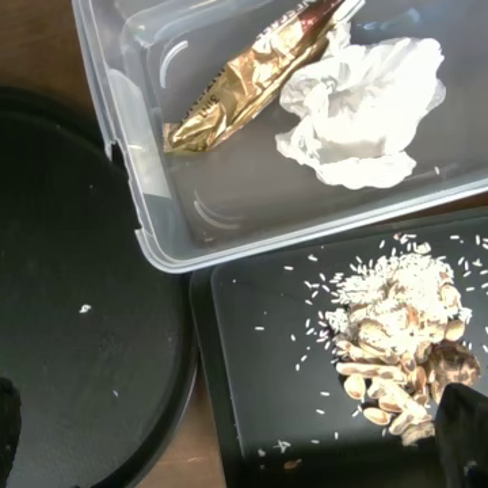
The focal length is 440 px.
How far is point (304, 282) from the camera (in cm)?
33.4
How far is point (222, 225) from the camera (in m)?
0.335
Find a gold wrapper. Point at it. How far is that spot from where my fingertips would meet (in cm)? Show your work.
Where the fingertips would meet: pixel (224, 404), depth: about 9.5 cm
Gold wrapper: pixel (290, 42), depth: about 30.2 cm
Forward = object depth - fingertip depth = 30.2 - 9.5 = 20.7 cm
Right of the fingertips: about 4.5 cm
Down from the fingertips: about -17.3 cm
Straight-line distance = sqrt(forward^2 + right^2 + down^2) = sqrt(20.7^2 + 4.5^2 + (-17.3)^2) = 27.4 cm
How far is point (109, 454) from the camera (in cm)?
35.5
